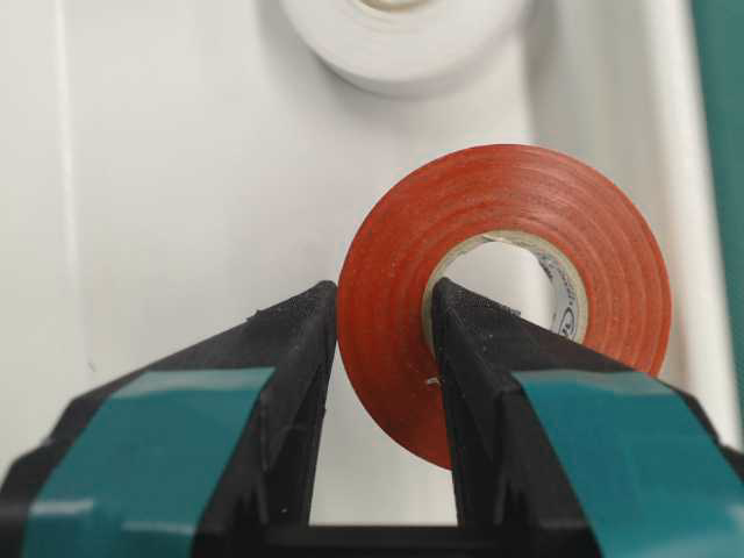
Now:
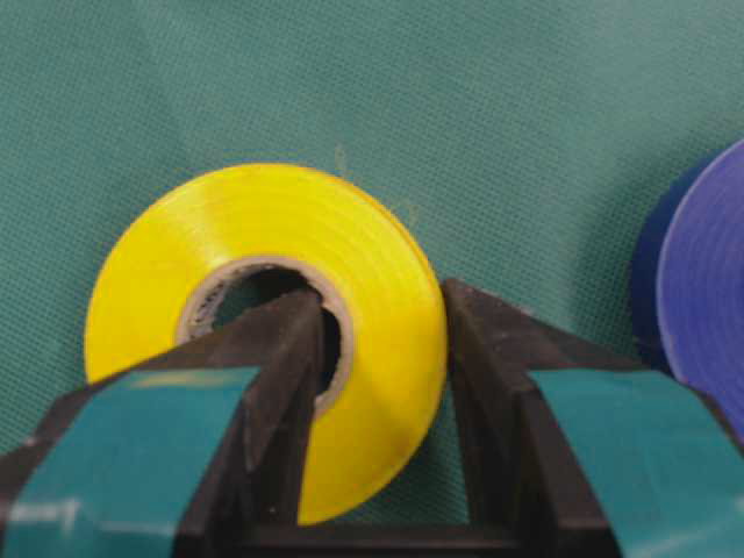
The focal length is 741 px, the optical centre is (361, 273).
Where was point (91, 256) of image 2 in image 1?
out of view
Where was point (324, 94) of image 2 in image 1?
out of view
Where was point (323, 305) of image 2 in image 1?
moved
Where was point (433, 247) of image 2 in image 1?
out of view
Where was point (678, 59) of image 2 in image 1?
out of view
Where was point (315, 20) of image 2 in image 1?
out of view
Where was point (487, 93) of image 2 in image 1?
out of view
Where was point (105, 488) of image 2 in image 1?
on the gripper
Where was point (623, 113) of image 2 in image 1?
out of view
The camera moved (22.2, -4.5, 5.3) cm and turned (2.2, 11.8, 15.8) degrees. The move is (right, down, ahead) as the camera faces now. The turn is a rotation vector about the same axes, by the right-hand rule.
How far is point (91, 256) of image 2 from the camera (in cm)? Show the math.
Same point in image 1: out of view, so can't triangulate
Depth by eye: about 16.8 cm
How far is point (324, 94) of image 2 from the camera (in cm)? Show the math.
Same point in image 1: out of view, so can't triangulate
Depth by eye: about 16.7 cm
